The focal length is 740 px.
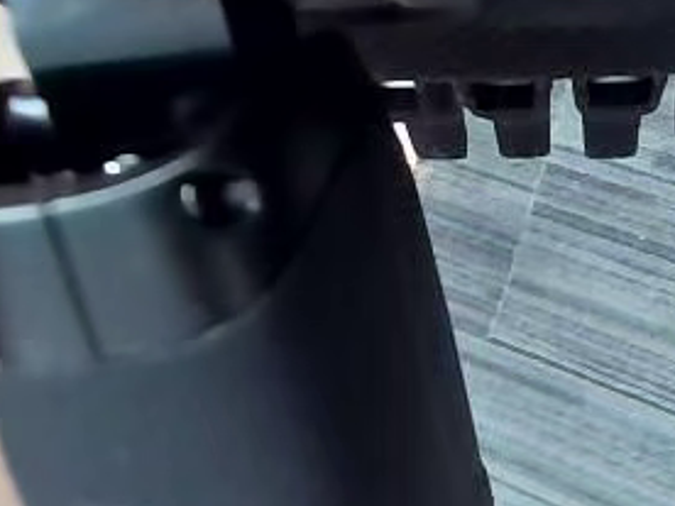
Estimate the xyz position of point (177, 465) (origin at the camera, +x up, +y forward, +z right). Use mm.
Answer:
(-15, 57, -11)

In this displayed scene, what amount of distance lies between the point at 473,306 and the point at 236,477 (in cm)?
62.2

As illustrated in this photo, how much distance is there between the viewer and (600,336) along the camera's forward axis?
1.973ft

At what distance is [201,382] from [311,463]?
0.035ft

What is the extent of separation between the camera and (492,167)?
25.67 inches

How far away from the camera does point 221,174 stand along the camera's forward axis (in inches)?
2.04

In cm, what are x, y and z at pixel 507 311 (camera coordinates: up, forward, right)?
(-5.3, 64.7, 15.0)

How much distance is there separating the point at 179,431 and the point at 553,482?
63.4 centimetres

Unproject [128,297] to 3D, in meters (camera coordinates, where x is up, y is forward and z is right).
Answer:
(-0.003, 0.052, -0.013)

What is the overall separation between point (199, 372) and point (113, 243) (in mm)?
10

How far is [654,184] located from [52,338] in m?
0.59

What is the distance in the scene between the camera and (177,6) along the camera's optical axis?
0.05 m

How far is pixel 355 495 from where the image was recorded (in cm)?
6.0

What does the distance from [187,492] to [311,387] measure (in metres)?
0.01

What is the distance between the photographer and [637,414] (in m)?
0.58

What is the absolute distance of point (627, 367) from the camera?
1.933ft

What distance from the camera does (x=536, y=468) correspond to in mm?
635

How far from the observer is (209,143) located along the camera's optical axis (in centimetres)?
5.2
